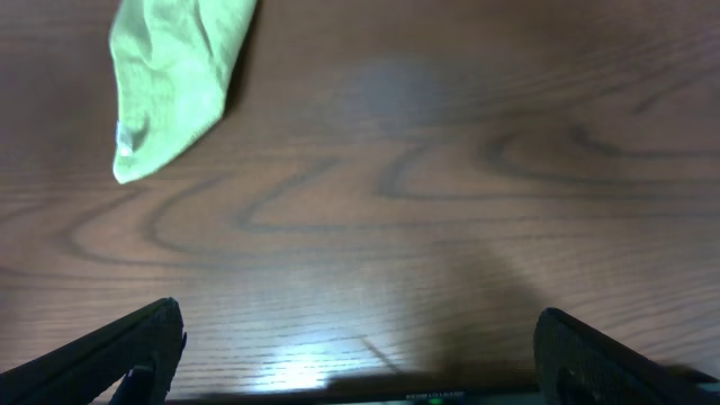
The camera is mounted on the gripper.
(1) Approach-axis distance from fingertips to the duller green cloth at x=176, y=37, please. Answer in millimetres. Tell me briefly.
Solution: 277 mm or so.
(2) What's the planar correction from the current tool axis to the duller green cloth in millimetres? Tell me briefly.
Solution: Move 161 mm to the left and 70 mm up.
